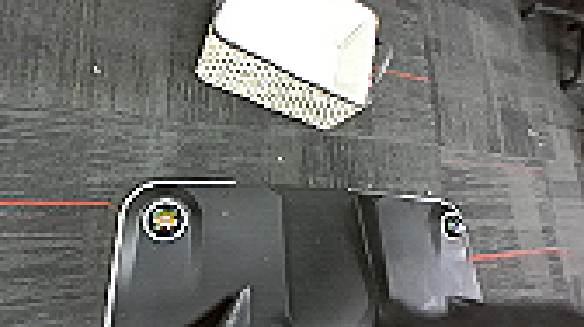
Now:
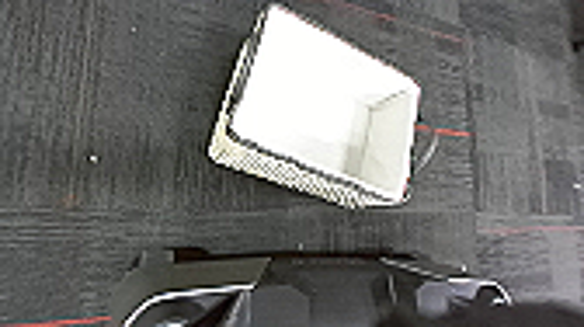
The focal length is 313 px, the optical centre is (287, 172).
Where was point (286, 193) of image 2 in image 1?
[266, 113]
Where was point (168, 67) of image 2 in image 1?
[159, 1]
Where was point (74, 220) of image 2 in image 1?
[80, 119]
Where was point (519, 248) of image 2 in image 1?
[481, 181]
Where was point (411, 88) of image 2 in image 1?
[369, 19]
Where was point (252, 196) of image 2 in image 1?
[236, 113]
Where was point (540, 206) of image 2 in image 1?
[498, 147]
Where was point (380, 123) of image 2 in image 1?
[347, 57]
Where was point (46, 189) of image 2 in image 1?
[56, 91]
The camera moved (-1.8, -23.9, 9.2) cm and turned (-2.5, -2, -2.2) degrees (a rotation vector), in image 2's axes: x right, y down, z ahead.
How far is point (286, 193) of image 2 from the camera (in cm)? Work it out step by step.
Match in image 1: (266, 113)
Lens distortion: small
With the camera's turn undone = (266, 113) rotated by (2.5, 2, 2.2) degrees = (279, 98)
Parallax in y = 98 - 193 = -95 px
Pixels from centre = 98 - 172 = -74 px
Depth = (focal length · move down - pixels from centre · move ahead) / parallax = (313 · (-23.9) - (-74) · 9.2) / (-95) = (-7480.7 - (-680.8)) / (-95) = -6799.9 / (-95) = 71.6 cm
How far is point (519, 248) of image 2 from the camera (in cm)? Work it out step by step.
Match in image 1: (481, 181)
Lens distortion: small
With the camera's turn undone = (481, 181) rotated by (2.5, 2, 2.2) degrees = (496, 175)
Parallax in y = 175 - 248 = -73 px
Pixels from centre = 175 - 172 = 3 px
Depth = (focal length · move down - pixels from centre · move ahead) / parallax = (313 · (-23.9) - 3 · 9.2) / (-73) = (-7480.7 - 27.6) / (-73) = -7508.3 / (-73) = 102.9 cm
